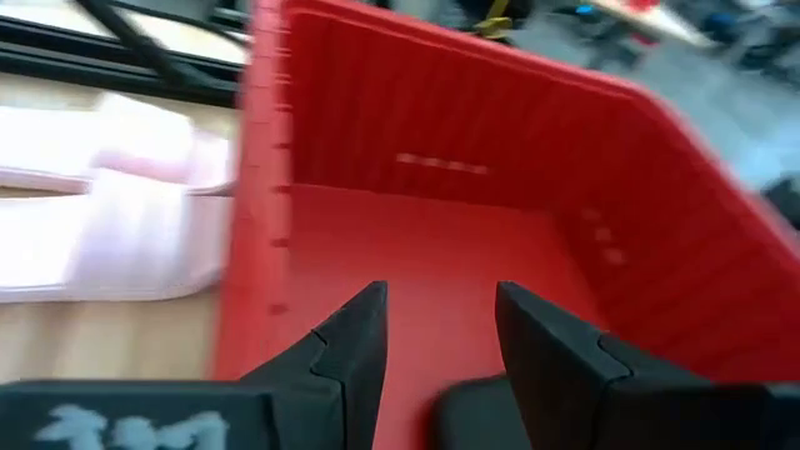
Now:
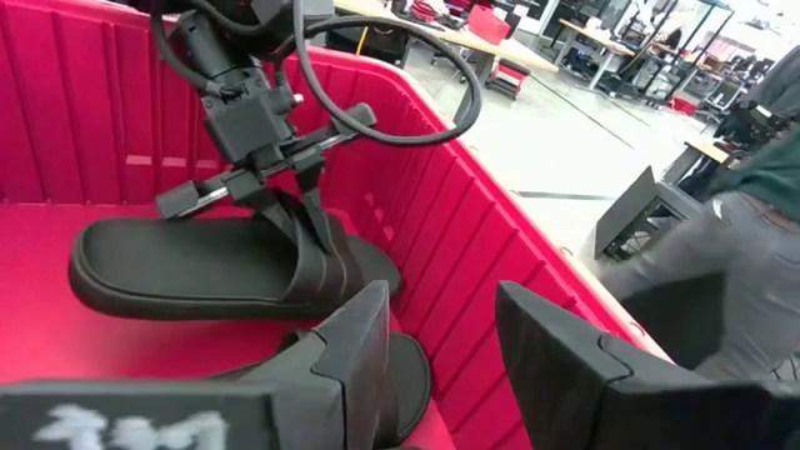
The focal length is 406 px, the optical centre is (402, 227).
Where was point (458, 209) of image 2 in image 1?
[732, 264]
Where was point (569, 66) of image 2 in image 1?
[704, 34]
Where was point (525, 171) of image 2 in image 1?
hidden
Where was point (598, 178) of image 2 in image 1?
hidden
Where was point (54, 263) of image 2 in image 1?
[346, 246]
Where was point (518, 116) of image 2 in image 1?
hidden
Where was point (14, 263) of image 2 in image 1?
[321, 243]
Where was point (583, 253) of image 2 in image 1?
hidden
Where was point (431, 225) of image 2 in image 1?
[685, 267]
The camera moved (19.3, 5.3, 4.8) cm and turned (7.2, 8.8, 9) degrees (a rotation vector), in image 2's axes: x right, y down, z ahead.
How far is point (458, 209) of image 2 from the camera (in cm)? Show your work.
Same point in image 1: (732, 264)
Lens distortion: small
Corrected for the turn = (732, 264) rotated by (-7.2, -8.8, -9) degrees = (648, 266)
Shift in x = 648 - 458 = 190 px
Pixels from centre = 648 - 402 = 246 px
Depth = (focal length × move right - pixels from centre × move ahead) / shift = (406 × 19.3 - 246 × 4.8) / 190 = (7835.8 - 1180.8) / 190 = 6655 / 190 = 35.0 cm
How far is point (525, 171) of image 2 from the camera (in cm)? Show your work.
Same point in image 1: hidden, so can't triangulate
Depth by eye ≈ 296.4 cm
